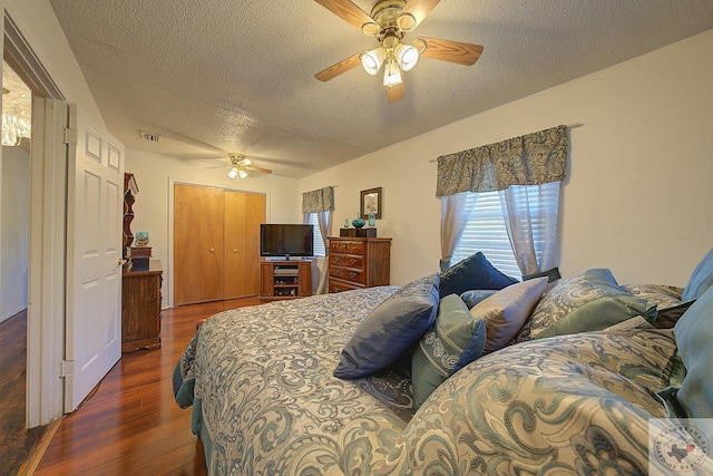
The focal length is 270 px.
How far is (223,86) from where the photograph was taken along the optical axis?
2223mm

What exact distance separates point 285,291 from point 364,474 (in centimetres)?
421

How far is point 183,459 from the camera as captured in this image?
4.71ft

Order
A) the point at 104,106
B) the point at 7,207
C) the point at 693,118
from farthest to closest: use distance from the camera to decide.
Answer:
the point at 7,207, the point at 104,106, the point at 693,118

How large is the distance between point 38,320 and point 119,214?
3.80ft

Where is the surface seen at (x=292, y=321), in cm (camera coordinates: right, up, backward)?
(-36, -47, -153)

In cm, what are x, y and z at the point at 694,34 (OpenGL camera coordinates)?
(201, 121, -160)

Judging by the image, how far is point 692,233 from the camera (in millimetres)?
1647

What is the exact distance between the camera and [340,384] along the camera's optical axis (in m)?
0.89

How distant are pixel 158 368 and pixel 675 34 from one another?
14.5 ft

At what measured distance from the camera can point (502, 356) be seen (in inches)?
22.8

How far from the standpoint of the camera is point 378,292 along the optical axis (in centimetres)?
223

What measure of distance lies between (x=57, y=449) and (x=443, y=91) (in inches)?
136

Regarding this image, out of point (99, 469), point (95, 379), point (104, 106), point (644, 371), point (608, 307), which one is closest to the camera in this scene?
point (644, 371)

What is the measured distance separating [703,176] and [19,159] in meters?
7.20

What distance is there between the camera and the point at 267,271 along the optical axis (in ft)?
14.8

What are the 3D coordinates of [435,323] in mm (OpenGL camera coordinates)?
(253, -276, -866)

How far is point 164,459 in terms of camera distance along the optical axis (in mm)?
1433

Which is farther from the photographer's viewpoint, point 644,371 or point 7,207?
point 7,207

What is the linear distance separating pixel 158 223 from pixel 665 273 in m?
5.70

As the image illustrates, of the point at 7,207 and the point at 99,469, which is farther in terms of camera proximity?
the point at 7,207

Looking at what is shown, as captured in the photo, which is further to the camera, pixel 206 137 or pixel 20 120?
pixel 206 137

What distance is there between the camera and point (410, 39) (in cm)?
171
